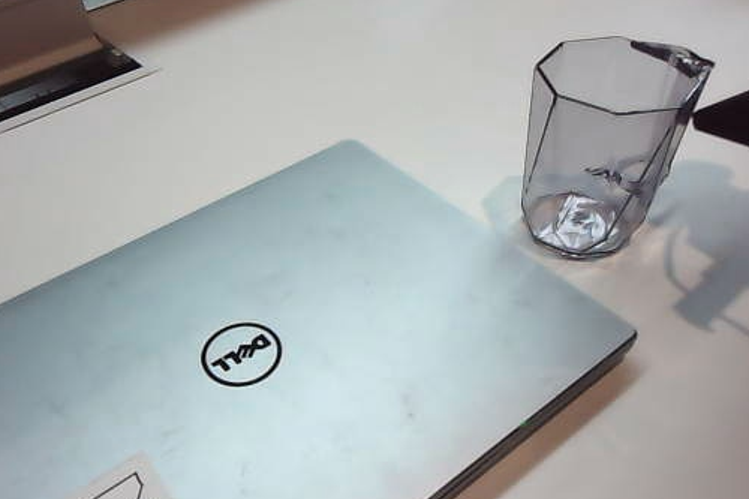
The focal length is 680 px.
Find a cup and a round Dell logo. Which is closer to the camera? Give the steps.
Cup: pixel (641, 96), depth ≈ 37.7 cm
Round Dell logo: pixel (241, 352), depth ≈ 33.8 cm
Depths: 33.8 < 37.7
Closer: round Dell logo
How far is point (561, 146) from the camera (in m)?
0.35
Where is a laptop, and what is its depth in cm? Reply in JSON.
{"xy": [325, 348], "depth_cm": 33.7}
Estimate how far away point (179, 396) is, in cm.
32.1
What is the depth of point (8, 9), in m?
0.59
